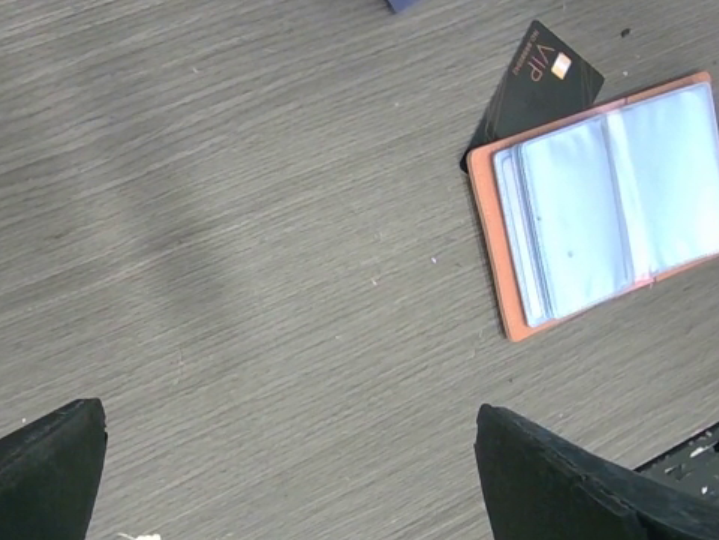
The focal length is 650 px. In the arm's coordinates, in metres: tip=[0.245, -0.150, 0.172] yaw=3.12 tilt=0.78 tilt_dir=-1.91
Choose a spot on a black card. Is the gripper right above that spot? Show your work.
Black card: pixel (535, 81)
Where the gripper would land: (189, 326)
Gap right in the picture ≈ 0.178 m
Gap up in the picture ≈ 0.120 m
Picture right, in the arm's axes = (cos(yaw), sin(yaw)) = (cos(3.12), sin(3.12)) = (-1.000, 0.022)
Picture up, in the arm's axes = (-sin(yaw), cos(yaw)) = (-0.022, -1.000)
Move = gap right × picture right + gap up × picture up = 0.178 × (-1.000, 0.022) + 0.120 × (-0.022, -1.000) = (-0.181, -0.116) m
Target = tip + move = (0.245, -0.150) + (-0.181, -0.116) = (0.064, -0.266) m
Distance to move = √((-0.181)² + (-0.116)²) = 0.215 m
Lined up (within 0.02 m)? 0.215 ≥ 0.02, so no
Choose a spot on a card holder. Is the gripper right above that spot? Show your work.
Card holder: pixel (610, 203)
Where the gripper would land: (189, 326)
Gap right in the picture ≈ 0.222 m
Gap up in the picture ≈ 0.059 m
Picture right, in the arm's axes = (cos(yaw), sin(yaw)) = (cos(3.12), sin(3.12)) = (-1.000, 0.022)
Picture up, in the arm's axes = (-sin(yaw), cos(yaw)) = (-0.022, -1.000)
Move = gap right × picture right + gap up × picture up = 0.222 × (-1.000, 0.022) + 0.059 × (-0.022, -1.000) = (-0.223, -0.054) m
Target = tip + move = (0.245, -0.150) + (-0.223, -0.054) = (0.022, -0.204) m
Distance to move = √((-0.223)² + (-0.054)²) = 0.229 m
Lined up (within 0.02 m)? 0.229 ≥ 0.02, so no
